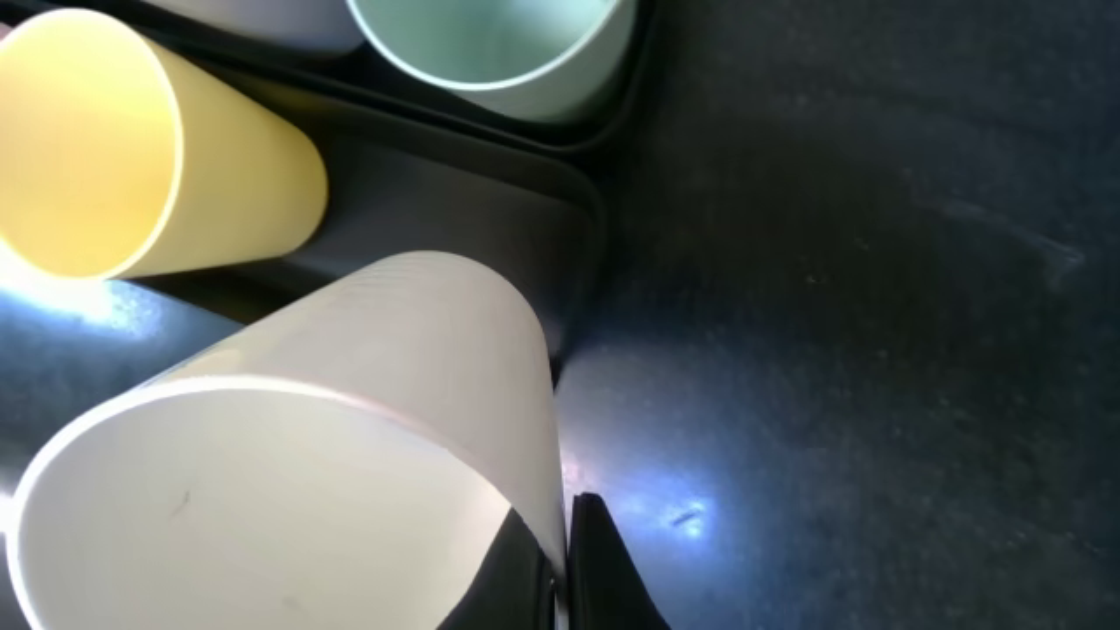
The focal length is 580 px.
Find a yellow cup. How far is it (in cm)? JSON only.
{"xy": [98, 133], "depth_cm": 18.5}
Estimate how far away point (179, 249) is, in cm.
16.9
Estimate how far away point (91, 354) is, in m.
0.263
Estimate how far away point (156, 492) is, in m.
0.095
